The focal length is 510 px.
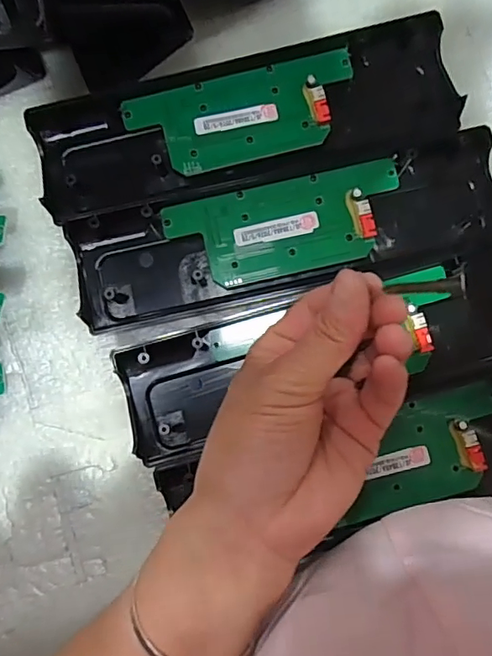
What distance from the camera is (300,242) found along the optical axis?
0.296 meters

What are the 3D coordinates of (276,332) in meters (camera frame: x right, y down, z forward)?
(0.014, 0.002, 0.230)

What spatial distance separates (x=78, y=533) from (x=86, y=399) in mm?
76

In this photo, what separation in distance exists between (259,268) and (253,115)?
0.092 metres

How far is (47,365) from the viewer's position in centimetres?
30.6

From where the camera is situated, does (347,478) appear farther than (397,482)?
No

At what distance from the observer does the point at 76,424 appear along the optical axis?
30.0 centimetres

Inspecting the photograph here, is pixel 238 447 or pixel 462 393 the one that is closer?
pixel 238 447

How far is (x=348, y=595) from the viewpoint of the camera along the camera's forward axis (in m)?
0.198

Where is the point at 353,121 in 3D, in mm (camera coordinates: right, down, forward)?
(65, -124, 305)

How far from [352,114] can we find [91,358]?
0.699 ft

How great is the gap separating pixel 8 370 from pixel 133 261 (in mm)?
98

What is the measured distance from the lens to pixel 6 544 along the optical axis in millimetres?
297

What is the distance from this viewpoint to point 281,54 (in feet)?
1.014

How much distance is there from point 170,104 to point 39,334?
15.8cm

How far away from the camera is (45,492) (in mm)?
299

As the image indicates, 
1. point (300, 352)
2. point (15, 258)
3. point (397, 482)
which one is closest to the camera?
point (300, 352)

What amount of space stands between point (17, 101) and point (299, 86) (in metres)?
0.178

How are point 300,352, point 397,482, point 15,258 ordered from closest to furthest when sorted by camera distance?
point 300,352 → point 397,482 → point 15,258

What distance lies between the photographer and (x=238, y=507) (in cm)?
19.4

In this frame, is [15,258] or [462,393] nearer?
[462,393]

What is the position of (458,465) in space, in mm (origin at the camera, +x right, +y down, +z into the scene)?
(117, 76, 279)

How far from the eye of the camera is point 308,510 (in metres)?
0.200
